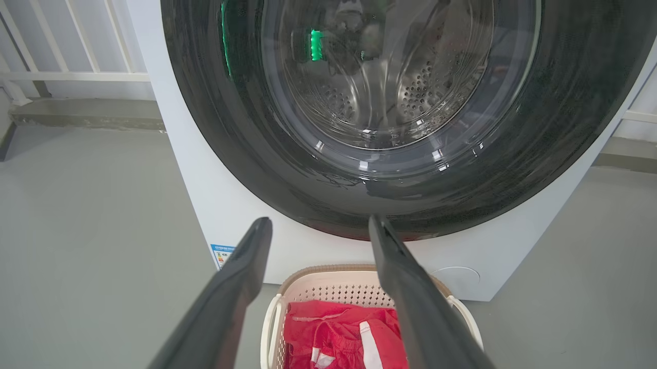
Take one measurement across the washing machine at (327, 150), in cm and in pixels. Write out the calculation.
Real size ≈ 55.8 cm
Opposite edges: (173, 150), (599, 150)
Size in the image = 599 - 173 = 426 px
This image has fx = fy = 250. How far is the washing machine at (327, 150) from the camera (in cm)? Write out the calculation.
Depth = focal length × real size / size in the image = 250 × 55.8 / 426 = 32.7 cm
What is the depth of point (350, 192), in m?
0.339
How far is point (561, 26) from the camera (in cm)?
21.7
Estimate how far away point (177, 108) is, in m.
0.312
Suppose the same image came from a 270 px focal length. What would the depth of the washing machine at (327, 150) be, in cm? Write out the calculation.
Depth = focal length × real size / size in the image = 270 × 55.8 / 426 = 35.4 cm
